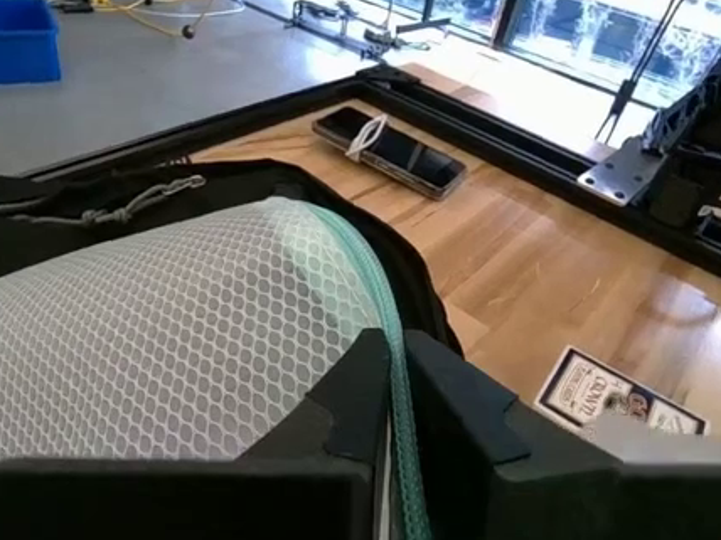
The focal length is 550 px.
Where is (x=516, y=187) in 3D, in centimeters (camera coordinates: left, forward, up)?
(-16.0, 57.3, 8.5)

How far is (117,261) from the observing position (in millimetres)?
163

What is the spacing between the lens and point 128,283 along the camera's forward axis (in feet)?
0.498

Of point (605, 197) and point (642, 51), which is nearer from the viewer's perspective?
point (605, 197)

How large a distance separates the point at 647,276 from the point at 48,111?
2.117m

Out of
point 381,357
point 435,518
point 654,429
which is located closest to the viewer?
point 435,518

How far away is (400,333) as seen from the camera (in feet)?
0.343

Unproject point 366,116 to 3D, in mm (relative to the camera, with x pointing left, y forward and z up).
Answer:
(-6, 597, 168)

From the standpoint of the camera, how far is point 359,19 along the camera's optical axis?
3183 mm

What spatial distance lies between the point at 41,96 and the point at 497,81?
2.141 metres

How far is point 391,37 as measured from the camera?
9.975 ft

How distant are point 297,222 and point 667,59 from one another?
3.276 metres

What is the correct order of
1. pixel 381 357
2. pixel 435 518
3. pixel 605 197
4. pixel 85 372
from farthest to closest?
pixel 605 197 → pixel 85 372 → pixel 381 357 → pixel 435 518

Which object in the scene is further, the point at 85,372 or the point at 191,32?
the point at 191,32

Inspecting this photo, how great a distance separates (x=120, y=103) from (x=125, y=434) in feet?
7.427

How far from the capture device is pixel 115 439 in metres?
0.129

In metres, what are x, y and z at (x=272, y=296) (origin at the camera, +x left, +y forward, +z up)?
(0.022, 0.131, -0.007)

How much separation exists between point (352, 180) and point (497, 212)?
142mm

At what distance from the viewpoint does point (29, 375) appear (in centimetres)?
14.4

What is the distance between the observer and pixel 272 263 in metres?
0.136

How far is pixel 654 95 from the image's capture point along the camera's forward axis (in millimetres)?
2913

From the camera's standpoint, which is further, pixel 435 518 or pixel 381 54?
pixel 381 54

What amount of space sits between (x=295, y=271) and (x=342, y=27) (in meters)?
3.287
